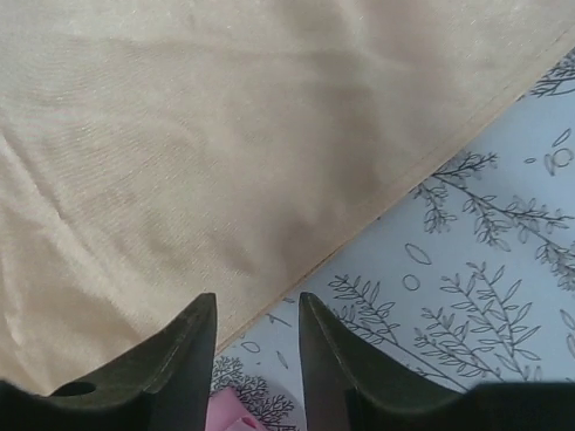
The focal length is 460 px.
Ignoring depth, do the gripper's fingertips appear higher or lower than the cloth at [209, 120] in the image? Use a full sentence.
The gripper's fingertips are lower in the image.
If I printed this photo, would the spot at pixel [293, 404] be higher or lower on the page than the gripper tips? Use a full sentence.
The spot at pixel [293, 404] is lower in the photo.
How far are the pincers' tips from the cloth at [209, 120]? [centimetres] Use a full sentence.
The distance separating the cloth at [209, 120] from the fingertips is 9.1 centimeters.
